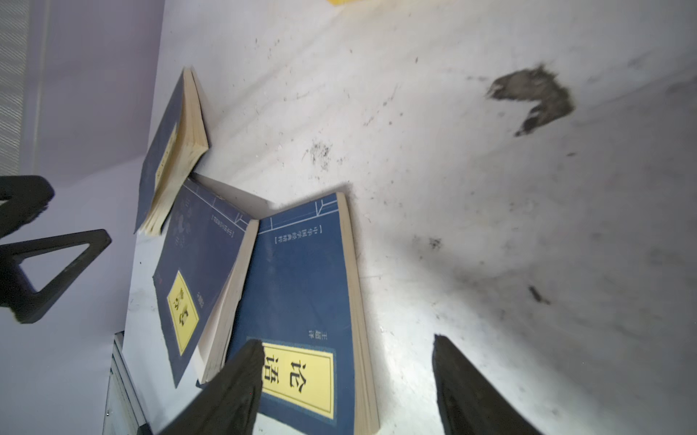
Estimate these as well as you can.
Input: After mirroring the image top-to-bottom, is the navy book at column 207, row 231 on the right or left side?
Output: Left
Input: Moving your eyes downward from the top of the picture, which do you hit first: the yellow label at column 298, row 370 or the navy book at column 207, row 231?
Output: The navy book
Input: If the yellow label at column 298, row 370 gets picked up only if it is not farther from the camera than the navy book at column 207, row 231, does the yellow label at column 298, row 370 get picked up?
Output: Yes
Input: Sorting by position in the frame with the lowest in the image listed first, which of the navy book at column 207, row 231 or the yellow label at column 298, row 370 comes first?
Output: The yellow label
